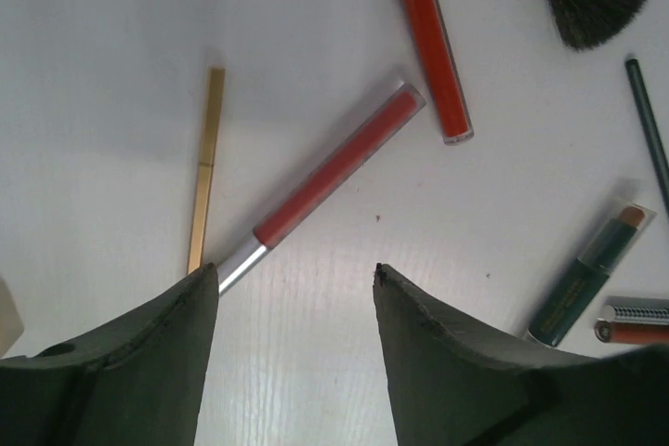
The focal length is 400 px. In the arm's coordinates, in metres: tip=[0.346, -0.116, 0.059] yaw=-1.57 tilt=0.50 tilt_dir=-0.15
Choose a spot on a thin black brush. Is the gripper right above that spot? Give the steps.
Thin black brush: at (588, 19)
Going straight down, the gripper lands at: (289, 232)
Offset right in the picture ≈ 0.117 m
Offset up in the picture ≈ 0.089 m
Picture right, in the arm's axes = (cos(yaw), sin(yaw)) = (cos(-1.57), sin(-1.57)) = (0.001, -1.000)
Picture up, in the arm's axes = (-sin(yaw), cos(yaw)) = (1.000, 0.001)
Move = offset right × picture right + offset up × picture up = 0.117 × (0.001, -1.000) + 0.089 × (1.000, 0.001) = (0.089, -0.117) m
Target = tip + move = (0.346, -0.116) + (0.089, -0.117) = (0.435, -0.233) m
Length of the move = √(0.089² + (-0.117)²) = 0.147 m
Lined up (within 0.02 m)? 0.147 ≥ 0.02, so no
